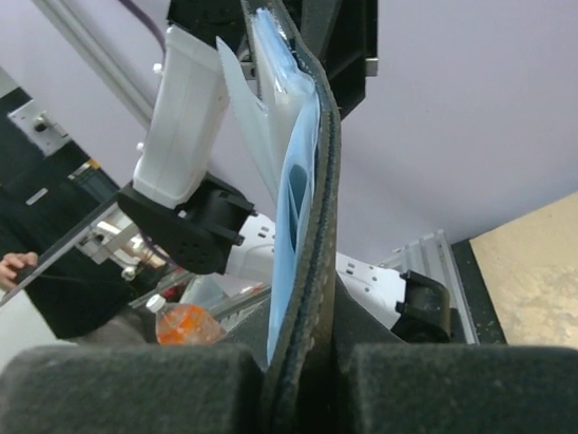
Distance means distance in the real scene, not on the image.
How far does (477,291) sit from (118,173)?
0.817m

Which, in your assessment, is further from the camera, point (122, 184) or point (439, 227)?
point (122, 184)

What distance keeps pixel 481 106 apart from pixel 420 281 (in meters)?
0.316

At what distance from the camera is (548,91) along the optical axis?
0.582 metres

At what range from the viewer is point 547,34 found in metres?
0.549

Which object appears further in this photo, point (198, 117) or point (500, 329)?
point (500, 329)

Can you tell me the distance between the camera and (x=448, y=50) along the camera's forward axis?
22.90 inches

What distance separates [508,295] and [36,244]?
1.077 m

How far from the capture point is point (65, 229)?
43.33 inches

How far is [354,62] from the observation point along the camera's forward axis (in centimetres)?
21.3

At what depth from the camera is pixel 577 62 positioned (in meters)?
0.557

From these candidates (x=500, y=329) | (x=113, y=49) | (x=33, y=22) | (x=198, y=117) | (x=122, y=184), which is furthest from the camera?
(x=122, y=184)

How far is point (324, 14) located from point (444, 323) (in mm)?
364

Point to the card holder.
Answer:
[318,178]

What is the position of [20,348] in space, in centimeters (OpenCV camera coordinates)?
(-149.3, 73.5, 236.2)

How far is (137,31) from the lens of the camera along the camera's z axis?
2.086 feet

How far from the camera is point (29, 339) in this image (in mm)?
2421

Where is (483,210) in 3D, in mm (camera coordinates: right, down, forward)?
(342, -11, 706)
